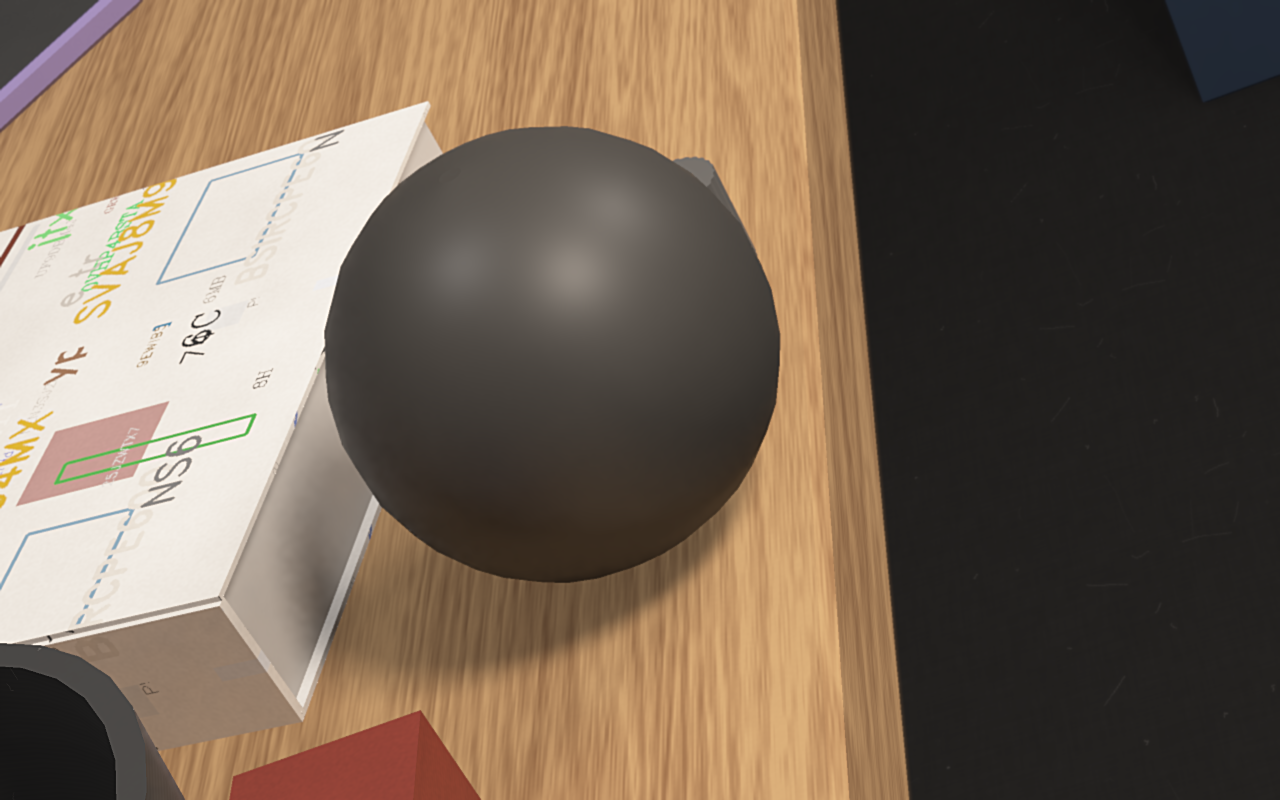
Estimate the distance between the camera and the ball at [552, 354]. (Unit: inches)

13.6

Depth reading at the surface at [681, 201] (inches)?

14.2

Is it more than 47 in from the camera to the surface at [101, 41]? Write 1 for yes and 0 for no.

0

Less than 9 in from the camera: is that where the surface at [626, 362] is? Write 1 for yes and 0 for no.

0

